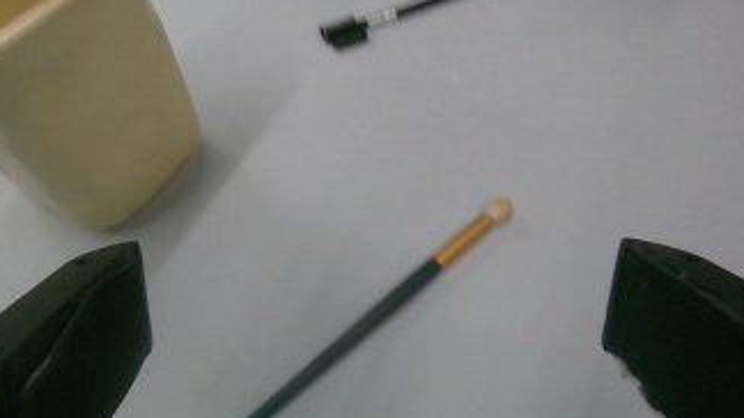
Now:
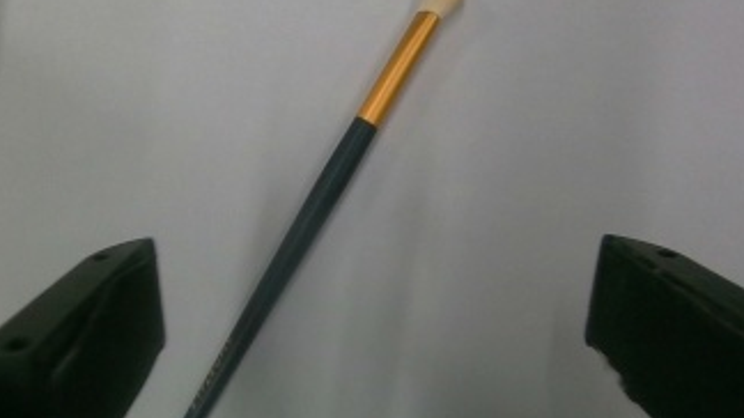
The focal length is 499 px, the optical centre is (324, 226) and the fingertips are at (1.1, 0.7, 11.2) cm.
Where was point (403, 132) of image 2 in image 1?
[459, 277]
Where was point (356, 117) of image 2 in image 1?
[431, 257]
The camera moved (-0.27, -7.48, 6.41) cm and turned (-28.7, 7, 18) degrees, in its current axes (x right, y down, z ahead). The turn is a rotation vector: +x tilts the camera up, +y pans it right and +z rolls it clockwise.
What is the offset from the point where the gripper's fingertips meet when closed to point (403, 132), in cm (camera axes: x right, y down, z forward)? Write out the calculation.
Same point in image 1: (459, 277)
Lens distortion: small
Corrected for the turn = (459, 277) rotated by (28.7, -7, -18) degrees = (373, -18)
Shift in y = -18 - 132 = -150 px
Pixels from centre = -18 - 226 = -244 px
Depth = (focal length * move down - pixels from centre * move ahead) / shift = (499 * (-7.48) - (-244) * 6.41) / (-150) = (-3732.52 - (-1564.04)) / (-150) = -2168.48 / (-150) = 14.5 cm
Right of the camera = (x - centre x) * depth / focal length = (403 - 324) * 14.5 / 499 = 2.3 cm
Down from the camera = (y - centre y) * depth / focal length = (132 - 226) * 14.5 / 499 = -2.7 cm
Offset = (right, down, depth) - fingertips = (2.3, -2.7, 14.5) - (1.1, 0.7, 11.2) = (1.2, -3.4, 3.3) cm
Between the fingers? no
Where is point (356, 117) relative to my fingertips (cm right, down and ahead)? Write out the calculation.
Same point in image 1: (431, 257)
Lens distortion: small
Corrected for the turn = (431, 257) rotated by (28.7, -7, -18) degrees = (339, -32)
Shift in y = -32 - 117 = -149 px
Pixels from centre = -32 - 226 = -258 px
Depth = (focal length * move down - pixels from centre * move ahead) / shift = (499 * (-7.48) - (-258) * 6.41) / (-149) = (-3732.52 - (-1653.78)) / (-149) = -2078.74 / (-149) = 14.0 cm
Right of the camera = (x - centre x) * depth / focal length = (356 - 324) * 14.0 / 499 = 0.9 cm
Down from the camera = (y - centre y) * depth / focal length = (117 - 226) * 14.0 / 499 = -3.1 cm
Offset = (right, down, depth) - fingertips = (0.9, -3.1, 14.0) - (1.1, 0.7, 11.2) = (-0.2, -3.8, 2.8) cm
Between the fingers? no
